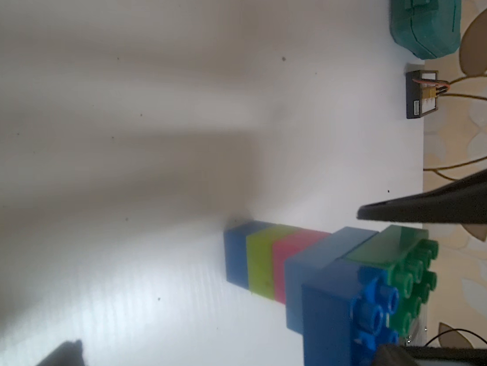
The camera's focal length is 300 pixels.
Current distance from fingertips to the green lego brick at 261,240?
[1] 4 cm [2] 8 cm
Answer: [2] 8 cm
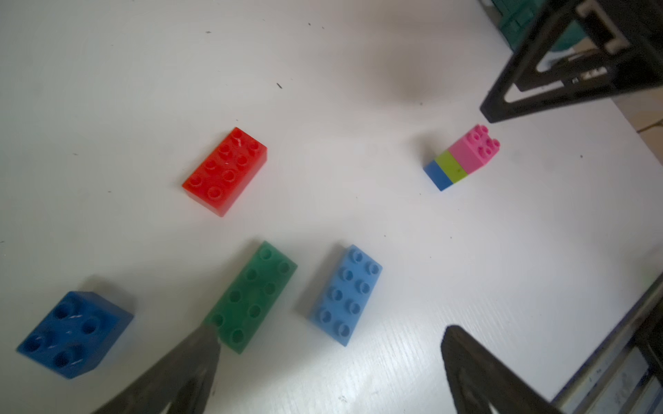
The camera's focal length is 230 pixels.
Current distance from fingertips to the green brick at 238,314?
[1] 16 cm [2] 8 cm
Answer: [2] 8 cm
